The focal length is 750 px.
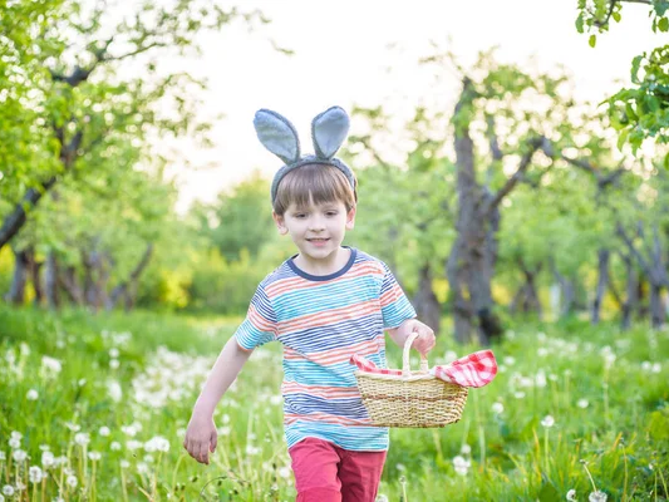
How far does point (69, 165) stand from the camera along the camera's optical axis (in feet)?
28.0

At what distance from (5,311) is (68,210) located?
23.9 ft

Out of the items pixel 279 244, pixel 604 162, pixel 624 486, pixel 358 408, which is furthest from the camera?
pixel 279 244

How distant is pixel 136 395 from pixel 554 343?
6.47 m

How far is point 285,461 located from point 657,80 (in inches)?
109

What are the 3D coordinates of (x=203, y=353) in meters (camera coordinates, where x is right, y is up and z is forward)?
(-2.71, -2.12, 15.52)

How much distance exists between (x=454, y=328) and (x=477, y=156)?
13.7 feet

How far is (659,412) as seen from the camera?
505 cm

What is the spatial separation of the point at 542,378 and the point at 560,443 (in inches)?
66.7

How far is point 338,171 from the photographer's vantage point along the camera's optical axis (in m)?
2.98

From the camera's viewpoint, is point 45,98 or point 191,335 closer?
point 45,98

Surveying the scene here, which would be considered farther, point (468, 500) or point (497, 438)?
point (497, 438)

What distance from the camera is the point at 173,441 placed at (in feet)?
17.3

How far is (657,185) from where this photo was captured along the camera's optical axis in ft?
53.5

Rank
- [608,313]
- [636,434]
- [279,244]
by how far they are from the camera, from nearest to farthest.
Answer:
[636,434] → [279,244] → [608,313]

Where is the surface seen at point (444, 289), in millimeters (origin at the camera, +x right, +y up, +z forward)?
(5965, -2067, 40569)

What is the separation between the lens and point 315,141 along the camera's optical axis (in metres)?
2.99

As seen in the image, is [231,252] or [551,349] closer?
[551,349]

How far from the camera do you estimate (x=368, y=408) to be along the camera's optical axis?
2.62m

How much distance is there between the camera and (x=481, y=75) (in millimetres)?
10189

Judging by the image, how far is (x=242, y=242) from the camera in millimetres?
61793

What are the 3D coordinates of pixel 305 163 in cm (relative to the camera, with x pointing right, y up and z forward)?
(-12, 35, 299)

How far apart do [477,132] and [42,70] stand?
7.10m
